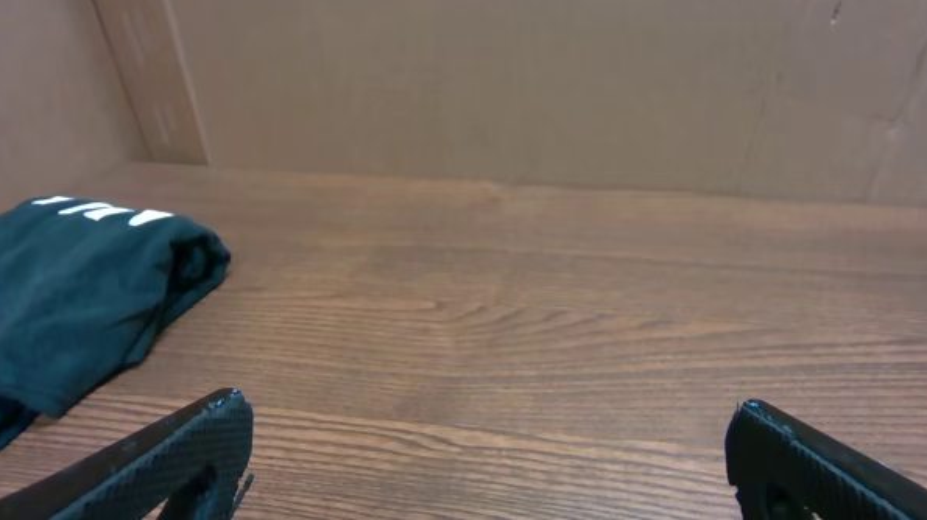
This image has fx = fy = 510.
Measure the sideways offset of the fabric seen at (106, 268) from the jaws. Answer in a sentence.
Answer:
Centering the tool tip on the fabric seen at (106, 268) calls for a sideways translation of 26.4 centimeters left.
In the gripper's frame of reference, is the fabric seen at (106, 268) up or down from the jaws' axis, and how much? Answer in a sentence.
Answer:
The up/down offset of the fabric seen at (106, 268) from the tool axis, in the tool frame, is 9.5 centimeters down.
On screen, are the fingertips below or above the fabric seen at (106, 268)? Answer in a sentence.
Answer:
In the photo, the fingertips are below the fabric seen at (106, 268).
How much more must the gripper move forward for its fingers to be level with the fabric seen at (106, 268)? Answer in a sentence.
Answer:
The gripper's remaining advance to be level with the fabric seen at (106, 268) is 22.8 centimeters.
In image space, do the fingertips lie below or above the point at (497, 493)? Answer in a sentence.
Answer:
The fingertips appear above the point at (497, 493) in the photo.
